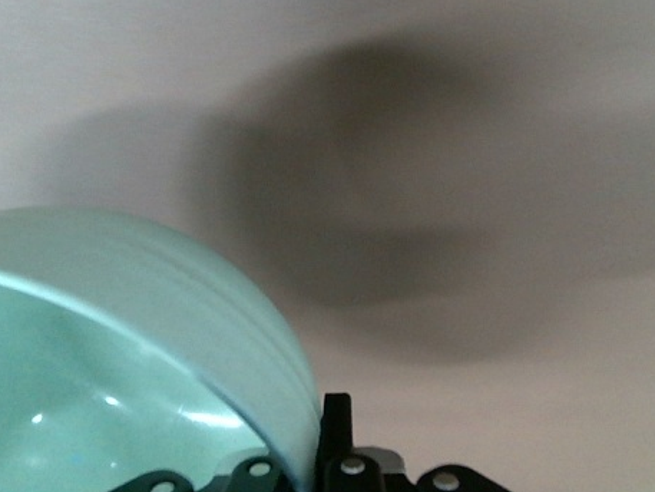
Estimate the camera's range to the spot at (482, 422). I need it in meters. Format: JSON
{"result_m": 0.249}

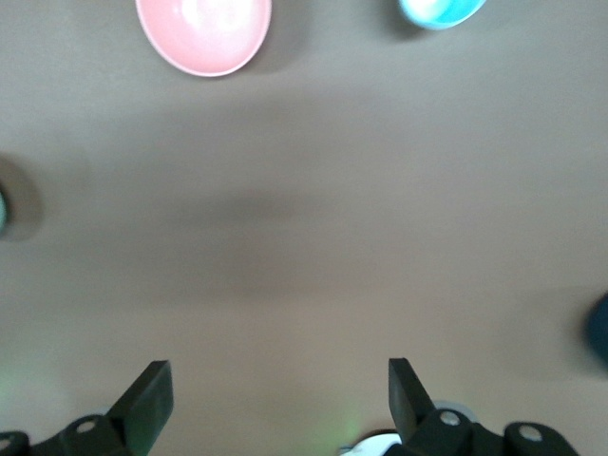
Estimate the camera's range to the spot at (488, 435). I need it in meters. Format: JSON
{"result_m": 0.104}

